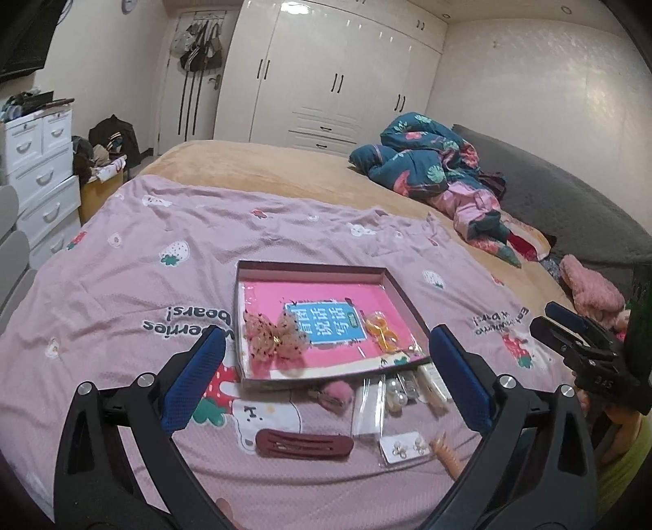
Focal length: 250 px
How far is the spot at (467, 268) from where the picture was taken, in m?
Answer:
about 0.68 meters
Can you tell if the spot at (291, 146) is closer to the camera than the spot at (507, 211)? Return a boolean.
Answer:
false
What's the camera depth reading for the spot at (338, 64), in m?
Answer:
about 2.07 meters
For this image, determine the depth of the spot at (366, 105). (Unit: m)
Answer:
about 2.43 meters
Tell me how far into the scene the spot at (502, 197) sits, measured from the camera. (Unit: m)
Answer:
about 1.48 meters
